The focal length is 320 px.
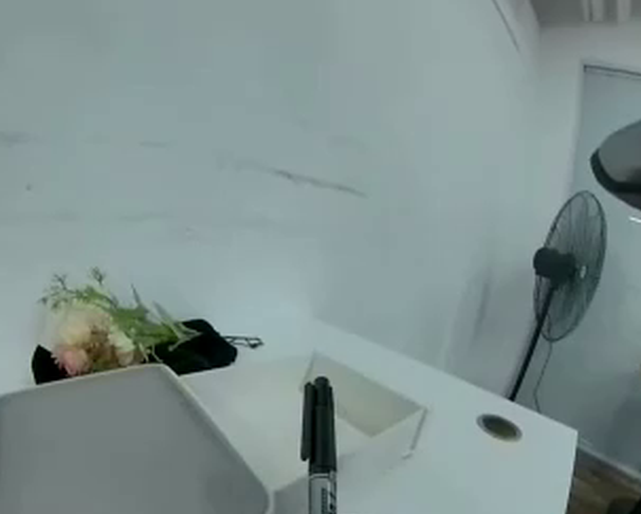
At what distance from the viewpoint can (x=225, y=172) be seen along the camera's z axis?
568 mm

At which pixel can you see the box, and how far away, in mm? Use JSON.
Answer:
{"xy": [373, 409], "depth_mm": 323}

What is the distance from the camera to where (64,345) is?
31.1 centimetres

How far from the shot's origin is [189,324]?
0.529m

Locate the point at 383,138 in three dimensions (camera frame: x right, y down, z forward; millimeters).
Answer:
(166, -321, 879)

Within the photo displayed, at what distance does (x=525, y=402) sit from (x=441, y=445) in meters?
2.194

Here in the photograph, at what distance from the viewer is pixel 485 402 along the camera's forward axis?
44.3 centimetres

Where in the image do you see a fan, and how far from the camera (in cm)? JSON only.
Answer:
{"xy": [561, 280], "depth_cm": 149.3}

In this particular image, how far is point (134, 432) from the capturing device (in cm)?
18.3

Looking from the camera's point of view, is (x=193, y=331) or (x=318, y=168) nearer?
(x=193, y=331)

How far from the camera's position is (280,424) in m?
0.319

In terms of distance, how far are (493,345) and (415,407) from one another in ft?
7.069

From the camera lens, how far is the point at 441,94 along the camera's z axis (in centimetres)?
106.1

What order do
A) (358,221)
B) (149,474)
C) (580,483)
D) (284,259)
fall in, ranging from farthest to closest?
(580,483), (358,221), (284,259), (149,474)

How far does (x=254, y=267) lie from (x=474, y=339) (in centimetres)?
191.5

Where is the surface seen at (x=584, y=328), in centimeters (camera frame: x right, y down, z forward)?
(169.3, 34.0, 169.1)

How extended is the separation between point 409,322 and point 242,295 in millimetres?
780

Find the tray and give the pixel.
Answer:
(41, 485)

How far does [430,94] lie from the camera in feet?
3.332
